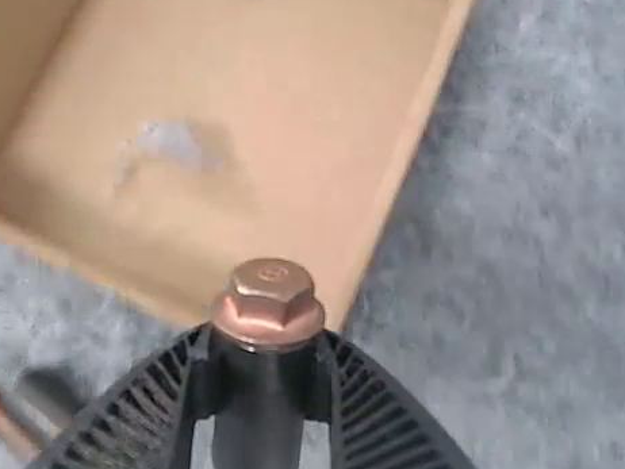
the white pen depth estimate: Not in this picture.
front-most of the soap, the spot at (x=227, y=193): Not in the image.
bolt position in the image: (x=268, y=299)
